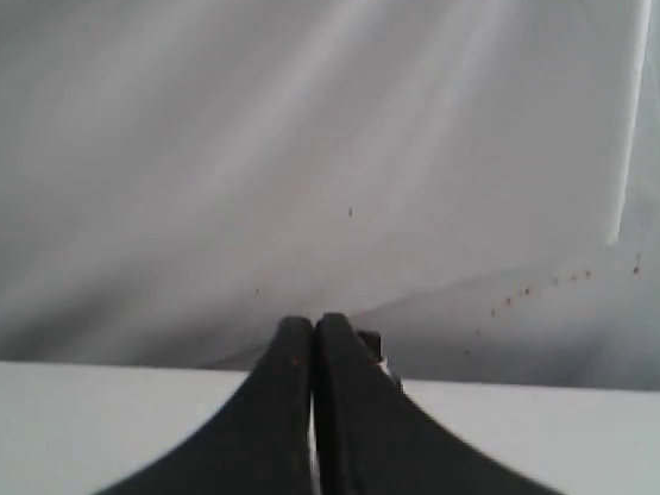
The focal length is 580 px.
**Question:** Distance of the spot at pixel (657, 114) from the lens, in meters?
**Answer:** 0.759 m

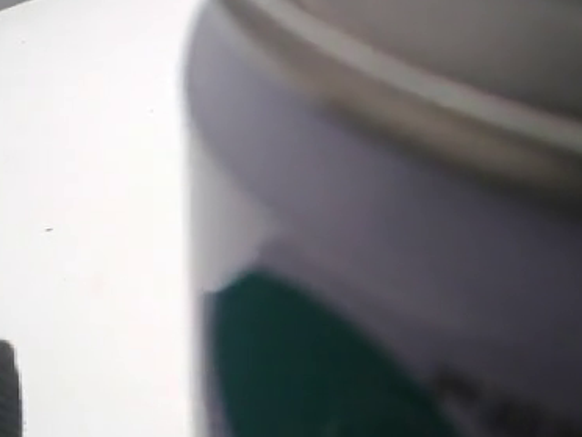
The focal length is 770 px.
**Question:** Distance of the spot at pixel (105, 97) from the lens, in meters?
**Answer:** 0.308 m

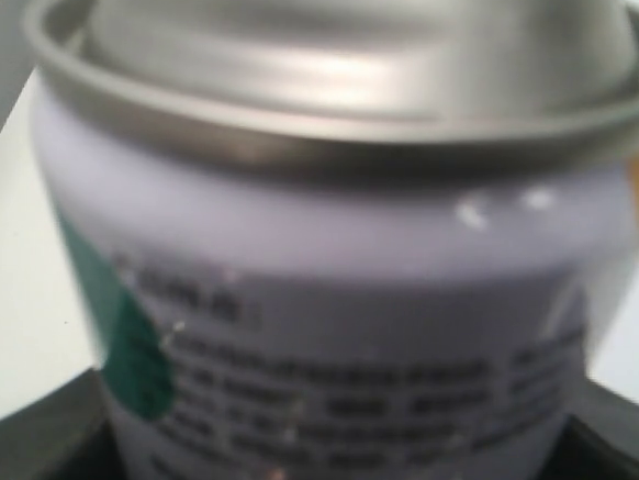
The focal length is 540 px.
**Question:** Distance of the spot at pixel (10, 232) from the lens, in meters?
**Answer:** 0.351 m

